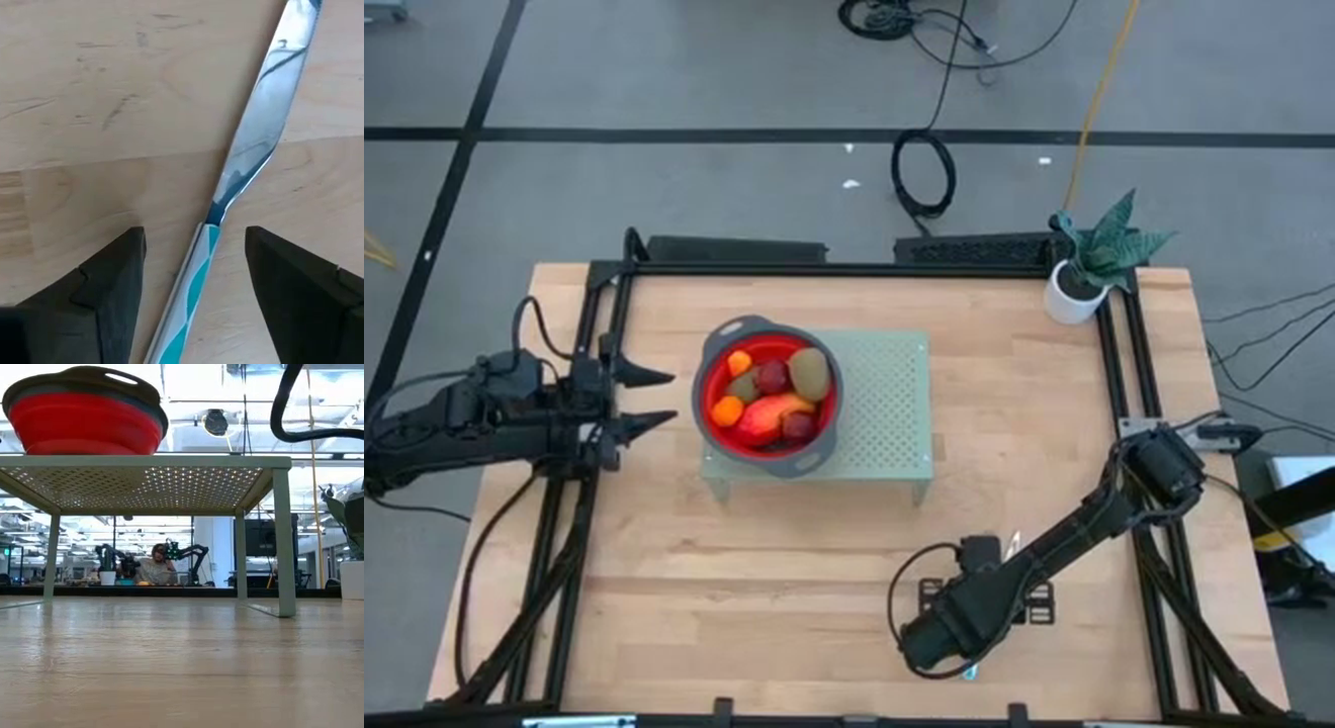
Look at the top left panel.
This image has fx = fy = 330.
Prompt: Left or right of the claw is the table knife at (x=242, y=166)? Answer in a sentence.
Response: From the hand's current position, the table knife at (x=242, y=166) is to the right.

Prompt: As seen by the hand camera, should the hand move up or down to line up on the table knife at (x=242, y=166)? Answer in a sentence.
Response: Aiming the end effector at the table knife at (x=242, y=166) requires, in the camera image, a move up.

